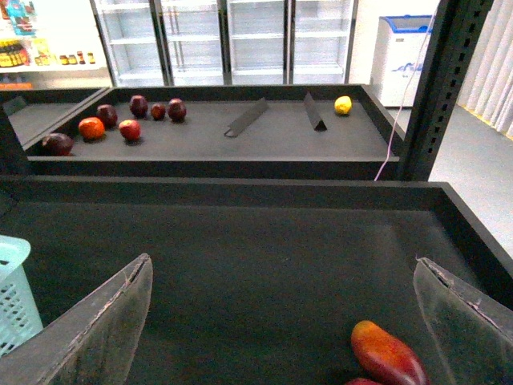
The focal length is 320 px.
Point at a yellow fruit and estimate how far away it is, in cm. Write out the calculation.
Location: (343, 105)
Edges: (343, 95), (343, 115)
Size in pixels = 115 - 95 = 20 px
Real size ≈ 8.3 cm
Distance from the camera = focal length · real size / size in pixels = 320 · 8.3 / 20 = 132.8 cm
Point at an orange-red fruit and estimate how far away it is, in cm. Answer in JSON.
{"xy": [387, 353], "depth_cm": 44.9}
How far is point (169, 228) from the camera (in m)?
0.756
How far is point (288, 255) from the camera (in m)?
0.678
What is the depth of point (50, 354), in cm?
6.1
